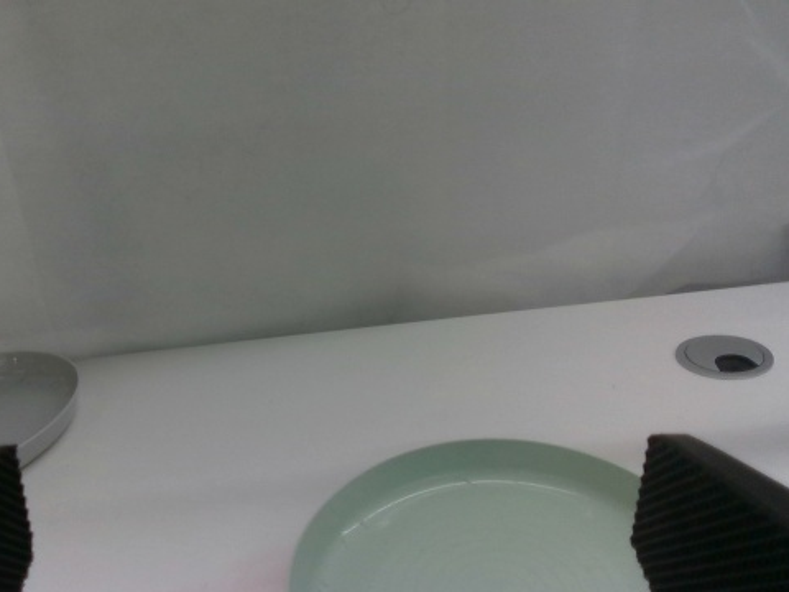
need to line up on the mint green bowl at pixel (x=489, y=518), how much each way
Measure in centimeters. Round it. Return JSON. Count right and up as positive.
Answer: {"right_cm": 9, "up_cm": -16}
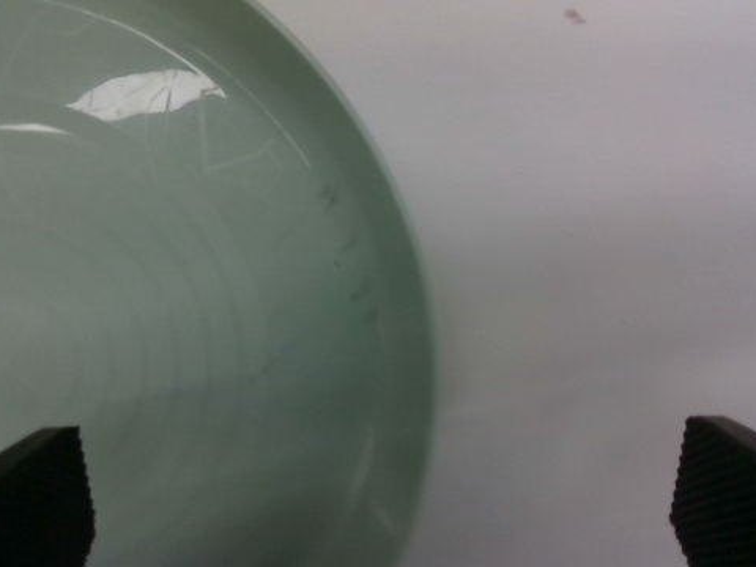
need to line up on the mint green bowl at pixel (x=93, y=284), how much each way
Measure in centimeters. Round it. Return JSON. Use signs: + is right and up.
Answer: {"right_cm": -7, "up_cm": 2}
